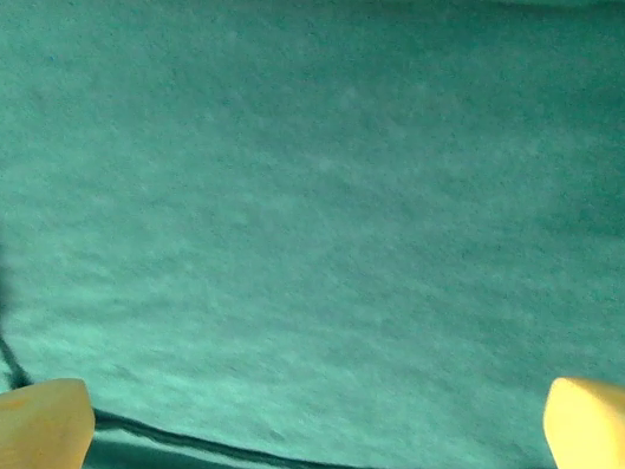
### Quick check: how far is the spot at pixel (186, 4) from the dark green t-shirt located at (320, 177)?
0.057 m

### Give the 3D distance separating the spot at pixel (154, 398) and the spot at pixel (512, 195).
0.157 m

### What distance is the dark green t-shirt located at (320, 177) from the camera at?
0.129 m

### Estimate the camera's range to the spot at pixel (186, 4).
0.119 m

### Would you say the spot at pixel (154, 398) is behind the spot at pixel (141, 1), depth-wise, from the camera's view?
yep

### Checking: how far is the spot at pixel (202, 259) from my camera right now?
0.152 m

